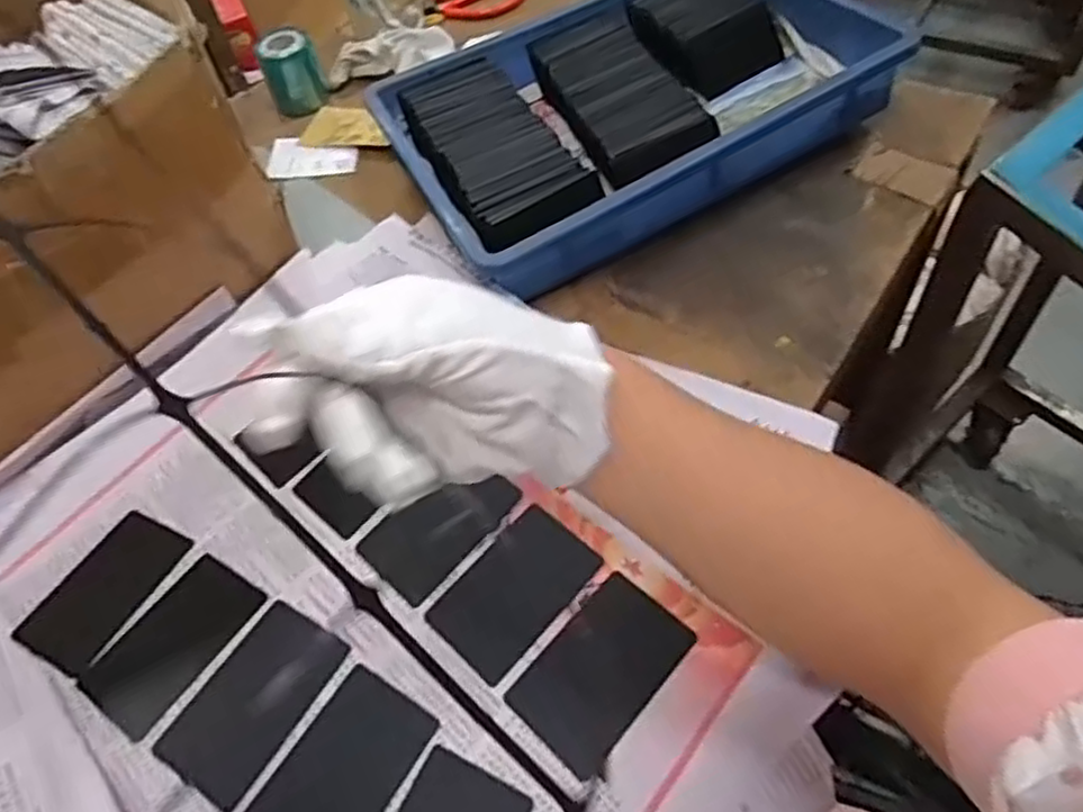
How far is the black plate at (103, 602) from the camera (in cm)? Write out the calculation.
Opposite edges: (161, 523), (42, 658)
Actual size ≈ 10.1 cm
Size in pixels = √((161 - 42)² + (658 - 523)²) = 180 px
Focal length ≈ 770 px
Depth = focal length · actual size / size in pixels = 770 · 10.1 / 180 = 43.2 cm
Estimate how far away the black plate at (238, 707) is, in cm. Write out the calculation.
Opposite edges: (318, 626), (187, 783)
Actual size ≈ 10.2 cm
Size in pixels = √((318 - 187)² + (783 - 626)²) = 204 px
Depth = focal length · actual size / size in pixels = 770 · 10.2 / 204 = 38.5 cm
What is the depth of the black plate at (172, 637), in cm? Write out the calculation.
Opposite edges: (237, 573), (104, 714)
Actual size ≈ 10.2 cm
Size in pixels = √((237 - 104)² + (714 - 573)²) = 194 px
Depth = focal length · actual size / size in pixels = 770 · 10.2 / 194 = 40.5 cm
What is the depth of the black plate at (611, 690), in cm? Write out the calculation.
Opposite edges: (663, 607), (546, 746)
Actual size ≈ 8.9 cm
Size in pixels = √((663 - 546)² + (746 - 607)²) = 182 px
Depth = focal length · actual size / size in pixels = 770 · 8.9 / 182 = 37.7 cm
